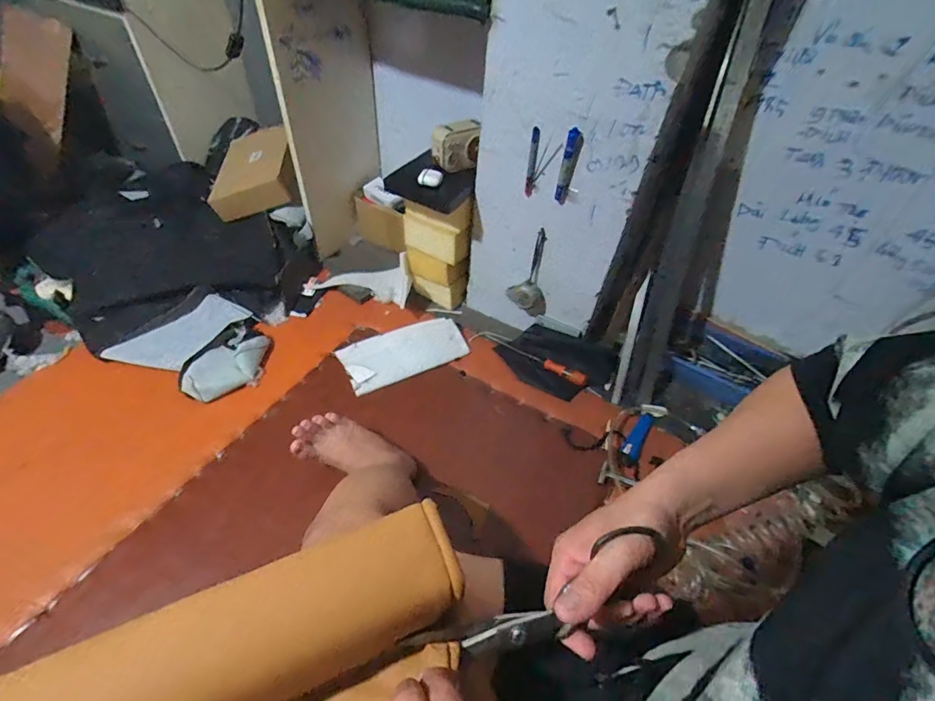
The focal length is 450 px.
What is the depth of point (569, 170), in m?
0.818
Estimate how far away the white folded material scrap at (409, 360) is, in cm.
104.3
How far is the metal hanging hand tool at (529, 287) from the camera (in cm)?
99.6
